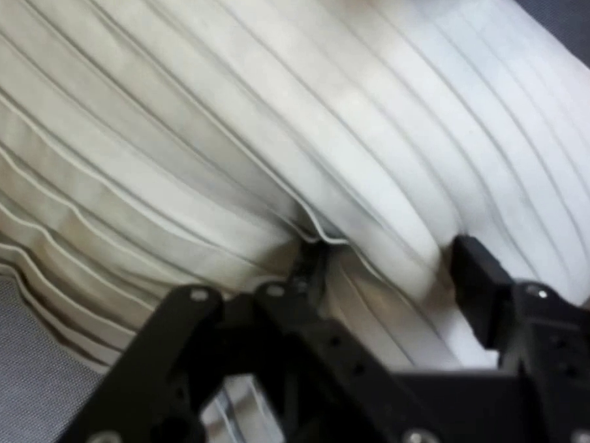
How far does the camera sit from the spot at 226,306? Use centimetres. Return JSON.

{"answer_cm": 11.9}

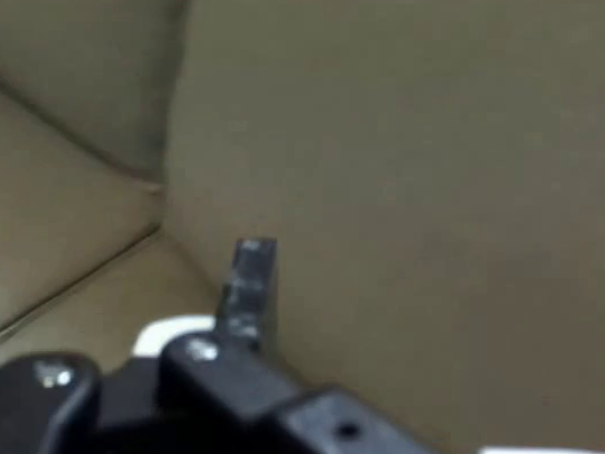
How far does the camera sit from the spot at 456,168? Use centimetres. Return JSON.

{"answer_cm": 38.4}

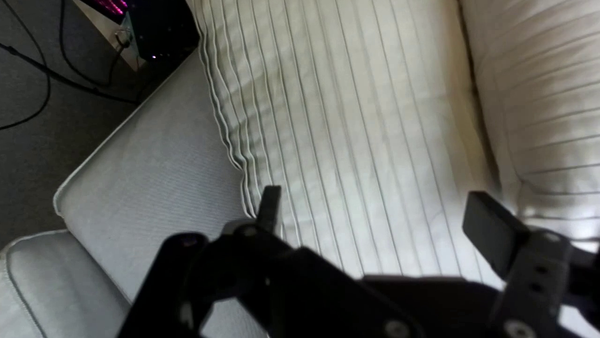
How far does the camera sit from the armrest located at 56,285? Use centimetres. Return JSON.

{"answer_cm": 39.3}

